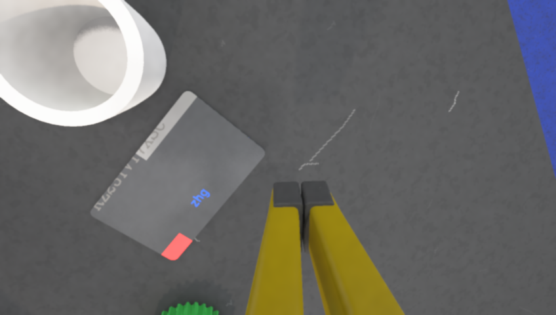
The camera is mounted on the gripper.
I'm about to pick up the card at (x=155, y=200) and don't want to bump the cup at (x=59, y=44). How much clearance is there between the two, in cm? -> 1
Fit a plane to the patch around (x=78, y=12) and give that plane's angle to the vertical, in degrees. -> 3
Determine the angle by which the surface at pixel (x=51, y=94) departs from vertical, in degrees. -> 1
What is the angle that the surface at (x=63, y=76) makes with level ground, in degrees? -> 87
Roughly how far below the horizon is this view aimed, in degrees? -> 70
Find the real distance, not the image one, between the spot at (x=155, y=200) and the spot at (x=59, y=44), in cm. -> 8
